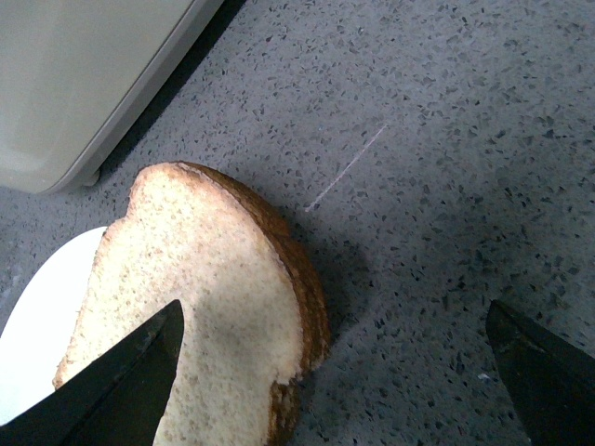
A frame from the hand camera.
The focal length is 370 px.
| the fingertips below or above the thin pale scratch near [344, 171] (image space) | below |
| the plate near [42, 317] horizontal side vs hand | left |
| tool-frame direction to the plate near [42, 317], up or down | down |
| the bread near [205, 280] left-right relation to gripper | left |
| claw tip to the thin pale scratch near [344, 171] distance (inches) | 2.2 |
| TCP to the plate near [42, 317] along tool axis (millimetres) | 74 |
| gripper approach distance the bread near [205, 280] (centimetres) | 1.2 |
